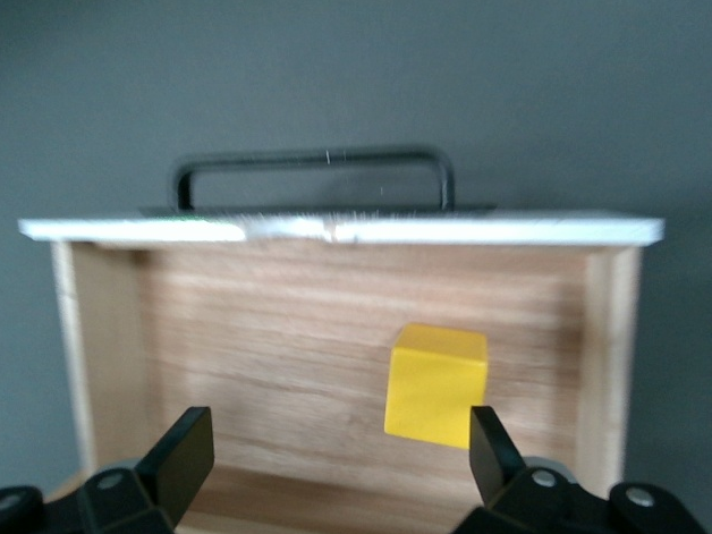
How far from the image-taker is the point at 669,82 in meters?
0.29

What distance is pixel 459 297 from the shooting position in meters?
0.25

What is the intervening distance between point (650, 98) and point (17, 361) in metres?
0.66

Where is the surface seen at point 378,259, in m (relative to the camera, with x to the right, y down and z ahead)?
(0.013, -0.005, 0.254)

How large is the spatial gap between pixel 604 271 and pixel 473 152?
163mm

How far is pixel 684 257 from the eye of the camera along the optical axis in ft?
1.02

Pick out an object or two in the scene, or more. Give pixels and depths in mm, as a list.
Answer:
- drawer (336, 229): 199 mm
- block (439, 384): 205 mm

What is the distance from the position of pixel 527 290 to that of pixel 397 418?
0.10 metres

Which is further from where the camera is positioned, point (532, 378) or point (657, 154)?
point (657, 154)

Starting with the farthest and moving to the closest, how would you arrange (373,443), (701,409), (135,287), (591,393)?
(701,409) → (135,287) → (373,443) → (591,393)

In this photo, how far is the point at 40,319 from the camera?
481mm

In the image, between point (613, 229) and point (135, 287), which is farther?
point (135, 287)

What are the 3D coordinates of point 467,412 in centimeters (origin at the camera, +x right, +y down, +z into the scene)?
(5.2, 6.7, 20.2)

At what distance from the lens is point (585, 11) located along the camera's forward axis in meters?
0.30

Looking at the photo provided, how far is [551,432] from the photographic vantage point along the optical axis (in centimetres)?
25.2

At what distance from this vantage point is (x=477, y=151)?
1.100ft

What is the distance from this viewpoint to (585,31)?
298mm

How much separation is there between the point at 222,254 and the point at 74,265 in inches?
3.47
